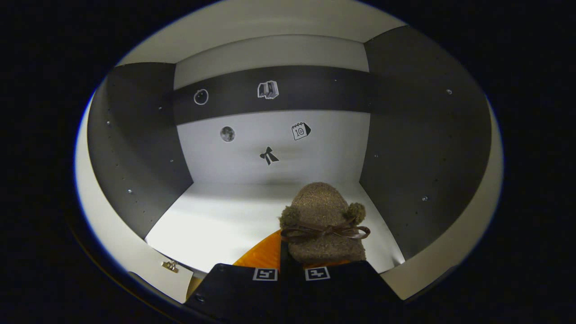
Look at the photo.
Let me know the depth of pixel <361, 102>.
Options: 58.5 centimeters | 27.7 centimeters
27.7 centimeters
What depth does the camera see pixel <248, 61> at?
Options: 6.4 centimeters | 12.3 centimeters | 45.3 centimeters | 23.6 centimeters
23.6 centimeters
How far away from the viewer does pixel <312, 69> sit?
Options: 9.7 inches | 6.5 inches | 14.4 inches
9.7 inches
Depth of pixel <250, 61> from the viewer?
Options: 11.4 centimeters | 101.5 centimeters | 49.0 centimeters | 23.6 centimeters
23.6 centimeters
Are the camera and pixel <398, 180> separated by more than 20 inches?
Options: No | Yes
No
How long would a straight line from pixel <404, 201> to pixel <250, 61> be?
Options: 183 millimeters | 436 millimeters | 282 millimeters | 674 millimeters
436 millimeters
